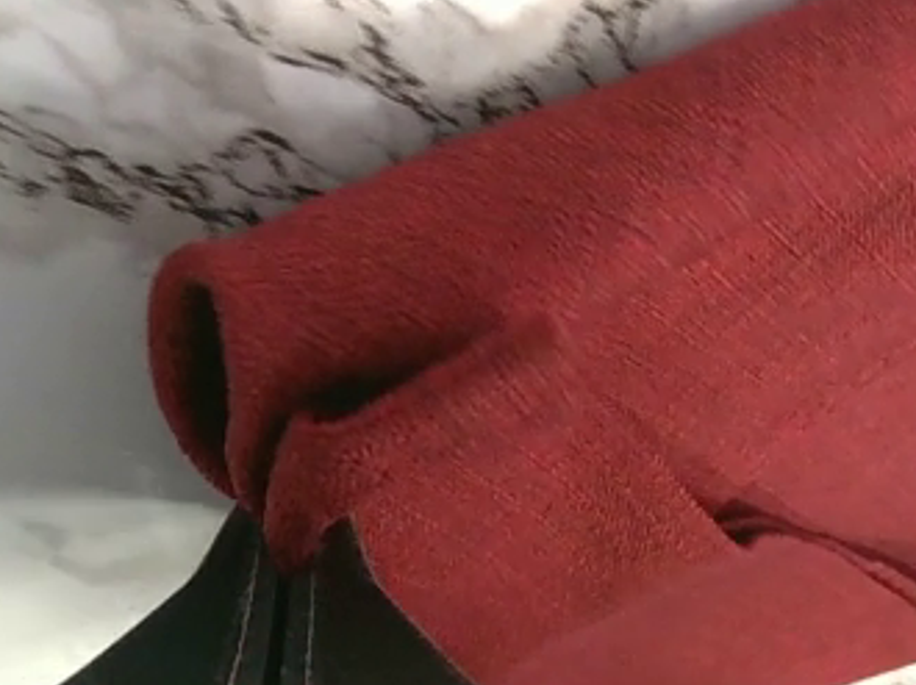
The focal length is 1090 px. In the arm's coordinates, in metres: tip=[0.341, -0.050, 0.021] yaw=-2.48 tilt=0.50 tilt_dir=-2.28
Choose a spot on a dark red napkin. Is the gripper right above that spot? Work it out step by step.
Dark red napkin: pixel (689, 386)
Going straight down, the gripper lands at: (276, 483)
Offset right in the picture ≈ 0.076 m
Offset up in the picture ≈ -0.012 m (measured parallel to the ground, though from here the point appears above the landing spot)
Picture right, in the arm's axes = (cos(yaw), sin(yaw)) = (cos(-2.48), sin(-2.48)) = (-0.789, -0.614)
Picture up, in the arm's axes = (-sin(yaw), cos(yaw)) = (0.614, -0.789)
Move = offset right * picture right + offset up * picture up = 0.076 * (-0.789, -0.614) + (-0.012) * (0.614, -0.789) = (-0.067, -0.037) m
New position = tip + move = (0.341, -0.050) + (-0.067, -0.037) = (0.274, -0.087) m
Length of the move = sqrt((-0.067)^2 + (-0.037)^2) = 0.077 m
Lined up (within 0.02 m)? 0.077 >= 0.02, so no
